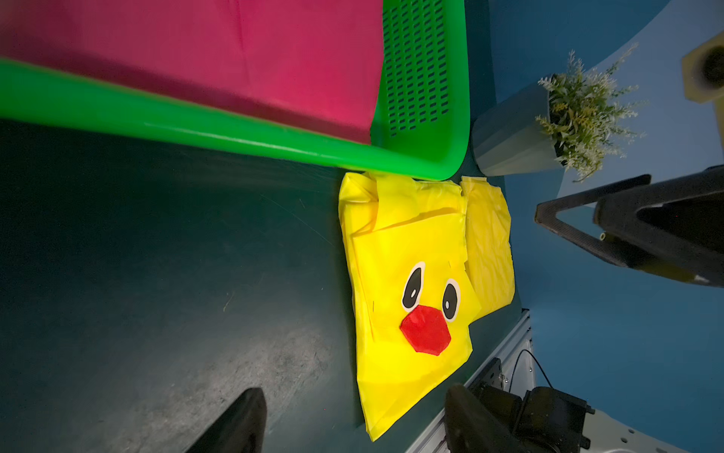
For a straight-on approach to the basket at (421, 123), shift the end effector 6.6 centimeters right and 6.5 centimeters up.
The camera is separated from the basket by 26.9 centimeters.
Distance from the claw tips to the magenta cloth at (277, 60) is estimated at 19.0 centimeters.
